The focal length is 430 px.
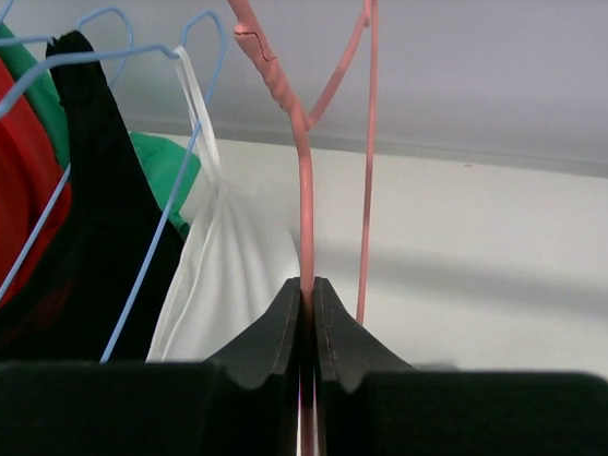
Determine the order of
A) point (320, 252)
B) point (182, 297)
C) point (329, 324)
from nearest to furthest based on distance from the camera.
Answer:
point (329, 324) → point (182, 297) → point (320, 252)

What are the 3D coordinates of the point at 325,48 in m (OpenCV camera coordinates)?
(0.027, -0.219, 0.523)

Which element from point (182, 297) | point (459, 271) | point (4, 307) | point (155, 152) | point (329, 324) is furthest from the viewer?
point (155, 152)

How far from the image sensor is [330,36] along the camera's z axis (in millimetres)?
505

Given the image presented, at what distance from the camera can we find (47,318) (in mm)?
301

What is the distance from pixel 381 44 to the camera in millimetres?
497

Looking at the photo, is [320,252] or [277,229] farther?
[320,252]

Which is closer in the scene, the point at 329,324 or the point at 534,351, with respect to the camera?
the point at 329,324

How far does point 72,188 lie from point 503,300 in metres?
0.467

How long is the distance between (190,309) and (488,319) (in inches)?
13.93

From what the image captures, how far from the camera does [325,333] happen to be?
9.5 cm

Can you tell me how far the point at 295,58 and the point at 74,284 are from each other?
1.250ft

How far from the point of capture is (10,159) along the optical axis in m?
0.421

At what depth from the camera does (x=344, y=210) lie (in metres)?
0.596

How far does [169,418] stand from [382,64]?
54.7 cm

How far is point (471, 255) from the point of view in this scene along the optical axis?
53.5 centimetres

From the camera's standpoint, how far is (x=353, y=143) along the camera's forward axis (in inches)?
25.74

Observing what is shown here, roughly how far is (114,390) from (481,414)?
2.8 centimetres

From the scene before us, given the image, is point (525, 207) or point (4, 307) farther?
point (525, 207)

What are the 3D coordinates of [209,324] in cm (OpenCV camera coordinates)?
(-7.7, 7.9, 34.5)

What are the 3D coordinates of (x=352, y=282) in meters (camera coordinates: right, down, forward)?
(0.062, 0.070, 0.547)

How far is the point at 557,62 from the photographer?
0.459 m

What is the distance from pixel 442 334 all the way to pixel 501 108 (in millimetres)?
292
